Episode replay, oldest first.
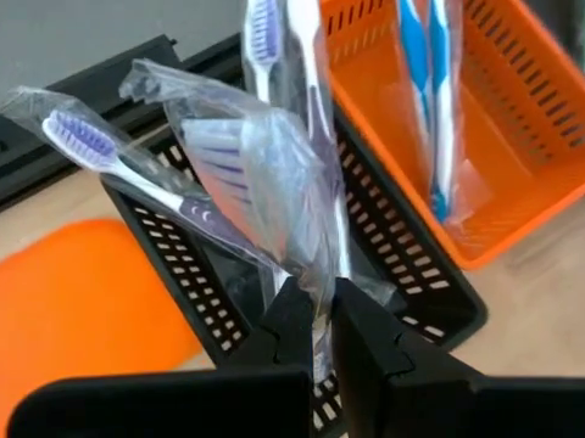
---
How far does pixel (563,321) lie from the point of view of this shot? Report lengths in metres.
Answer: Estimated at 0.233 meters.
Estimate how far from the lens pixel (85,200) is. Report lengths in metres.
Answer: 0.228 meters from the camera.
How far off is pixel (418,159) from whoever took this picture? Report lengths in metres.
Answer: 0.236 meters from the camera.
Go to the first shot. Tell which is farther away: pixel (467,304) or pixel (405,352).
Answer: Probably pixel (467,304).
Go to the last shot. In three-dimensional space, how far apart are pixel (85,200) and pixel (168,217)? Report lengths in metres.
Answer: About 0.075 meters apart.
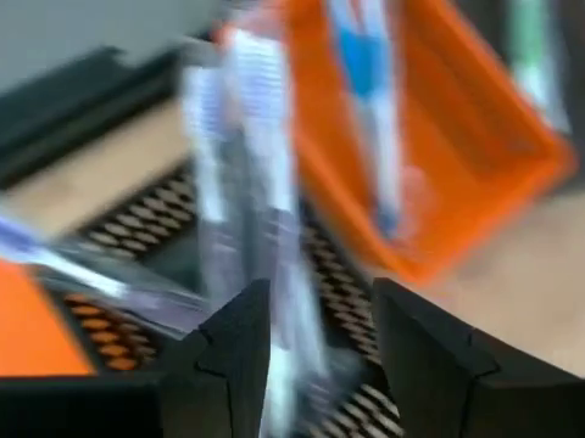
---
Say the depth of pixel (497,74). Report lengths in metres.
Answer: It's roughly 0.204 meters from the lens.
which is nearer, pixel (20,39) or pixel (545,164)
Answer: Pretty sure it's pixel (545,164).
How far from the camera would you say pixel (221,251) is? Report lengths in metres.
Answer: Somewhere near 0.164 meters.
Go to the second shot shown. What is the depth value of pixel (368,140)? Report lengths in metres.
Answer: 0.207 meters from the camera.
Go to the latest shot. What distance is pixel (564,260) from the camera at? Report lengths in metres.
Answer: 0.249 meters, roughly.
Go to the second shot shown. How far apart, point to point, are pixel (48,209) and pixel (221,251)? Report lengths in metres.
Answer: roughly 0.116 meters
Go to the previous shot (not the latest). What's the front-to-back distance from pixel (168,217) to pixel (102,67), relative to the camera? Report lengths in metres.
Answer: Approximately 0.056 meters.
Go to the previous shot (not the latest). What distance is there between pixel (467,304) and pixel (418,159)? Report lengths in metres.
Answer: Best guess: 0.093 meters.
